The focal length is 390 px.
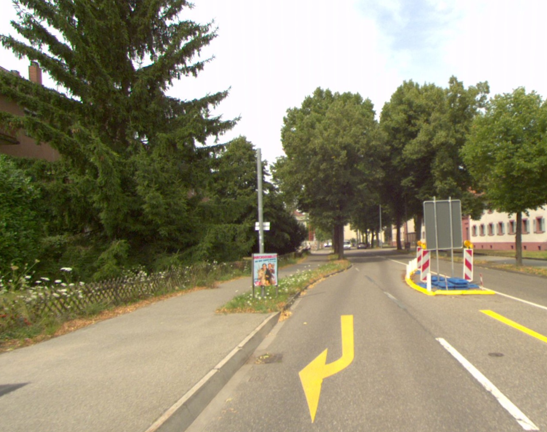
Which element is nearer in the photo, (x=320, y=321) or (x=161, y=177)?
(x=320, y=321)

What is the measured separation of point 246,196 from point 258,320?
30.0 meters

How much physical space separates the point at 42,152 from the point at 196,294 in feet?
53.6

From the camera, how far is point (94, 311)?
942cm

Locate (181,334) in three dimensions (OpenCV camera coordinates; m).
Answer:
(-1.55, 2.15, 7.43)

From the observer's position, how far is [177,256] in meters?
18.1

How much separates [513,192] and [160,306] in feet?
56.7

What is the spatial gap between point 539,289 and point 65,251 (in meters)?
17.8

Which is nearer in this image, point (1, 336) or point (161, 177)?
point (1, 336)

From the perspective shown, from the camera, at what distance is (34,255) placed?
15270mm

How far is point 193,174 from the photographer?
61.9ft

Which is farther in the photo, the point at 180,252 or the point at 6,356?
the point at 180,252

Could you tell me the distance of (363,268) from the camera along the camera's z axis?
75.9 ft

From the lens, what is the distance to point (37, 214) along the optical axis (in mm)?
15906

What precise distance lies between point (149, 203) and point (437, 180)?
21.4m

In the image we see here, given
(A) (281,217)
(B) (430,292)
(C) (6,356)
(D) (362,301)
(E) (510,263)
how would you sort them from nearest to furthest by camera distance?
(C) (6,356)
(D) (362,301)
(B) (430,292)
(E) (510,263)
(A) (281,217)

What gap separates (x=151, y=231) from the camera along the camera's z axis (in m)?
17.2

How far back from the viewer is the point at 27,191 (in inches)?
590

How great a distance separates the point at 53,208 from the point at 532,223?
40.7 metres

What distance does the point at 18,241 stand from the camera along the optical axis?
14236 mm

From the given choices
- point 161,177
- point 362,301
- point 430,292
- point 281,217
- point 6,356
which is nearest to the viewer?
point 6,356

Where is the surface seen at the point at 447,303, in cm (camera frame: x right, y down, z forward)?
(456, 229, 933)

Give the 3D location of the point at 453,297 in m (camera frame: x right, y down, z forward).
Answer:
(5.12, 2.31, 10.11)
